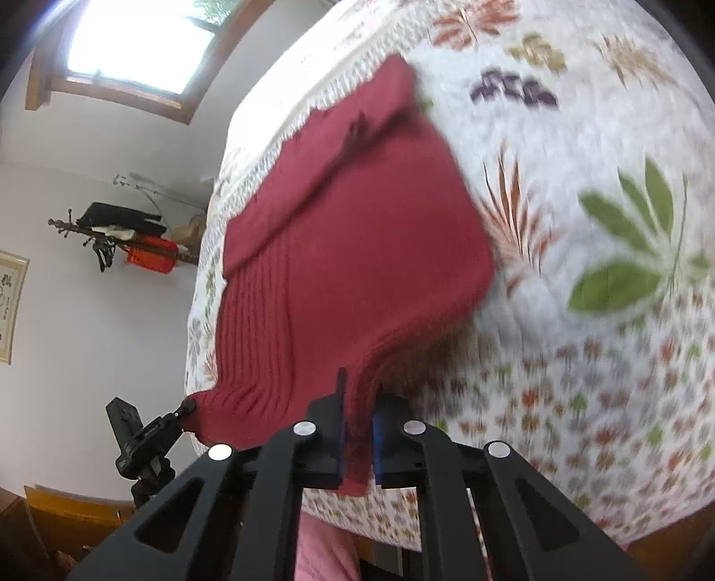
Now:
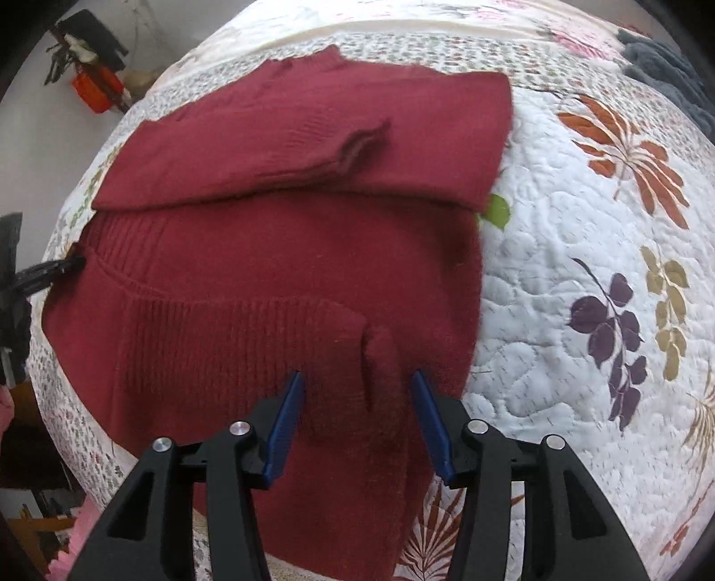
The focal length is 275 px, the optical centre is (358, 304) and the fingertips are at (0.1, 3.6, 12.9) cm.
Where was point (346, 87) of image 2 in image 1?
[336, 119]
